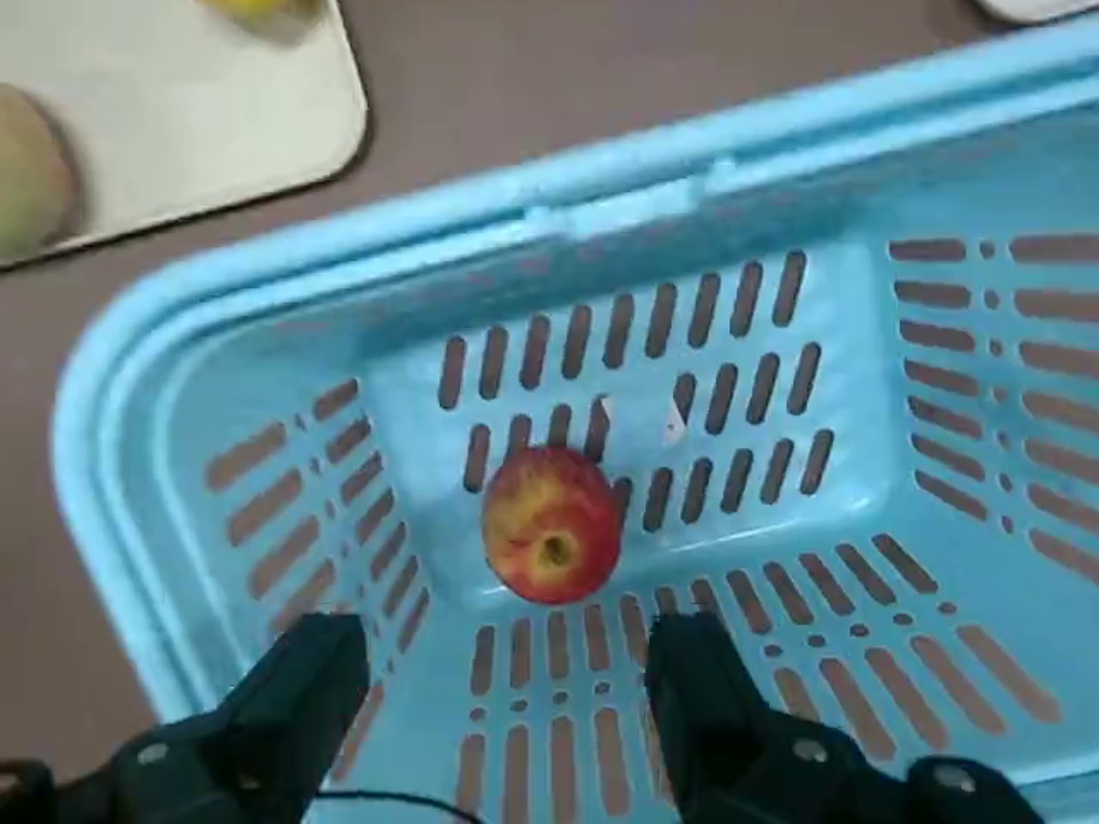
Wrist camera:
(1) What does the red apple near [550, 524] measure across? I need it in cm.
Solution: About 6.3 cm across.
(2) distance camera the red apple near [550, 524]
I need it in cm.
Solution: It's roughly 29.7 cm from the lens.
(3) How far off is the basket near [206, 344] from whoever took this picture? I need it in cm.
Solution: The basket near [206, 344] sits about 17.3 cm away.
